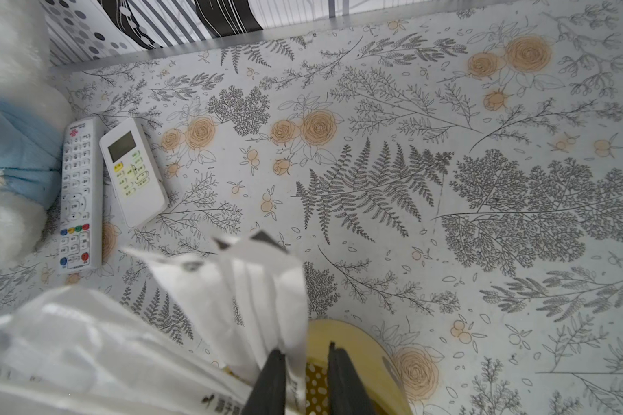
If air were blown at the long white remote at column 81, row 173 from the outside inward toward the photo's middle, which way would the long white remote be pushed, right or left? Right
Starting from the middle of the photo, should the arm slide right or left to touch the long white remote? Left
